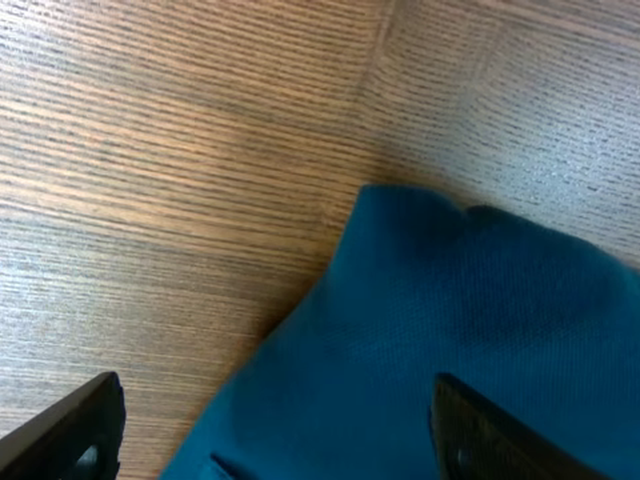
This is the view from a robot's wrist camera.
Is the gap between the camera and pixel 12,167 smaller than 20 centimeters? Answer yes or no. Yes.
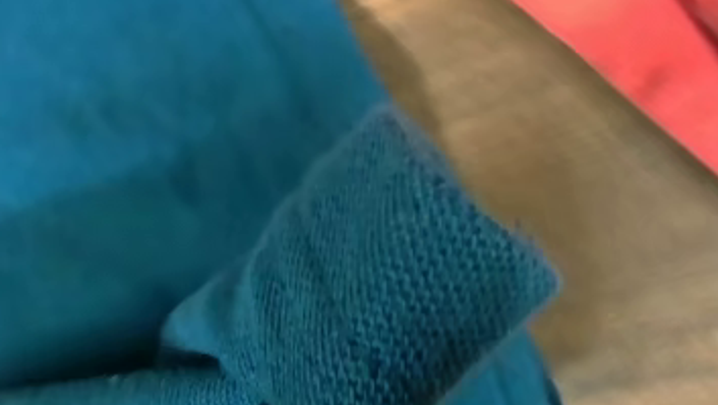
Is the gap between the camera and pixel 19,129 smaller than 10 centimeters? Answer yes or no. No.
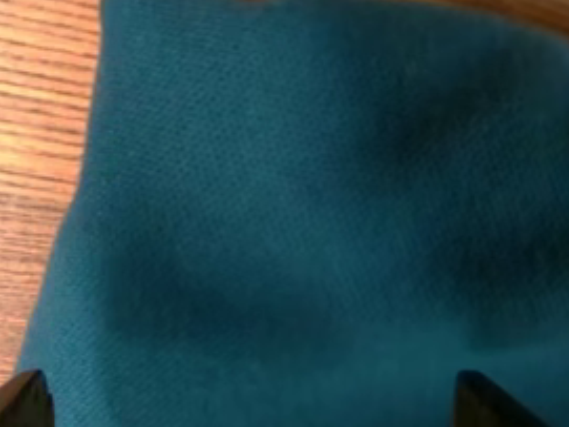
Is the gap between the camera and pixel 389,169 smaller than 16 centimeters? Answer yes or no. Yes.
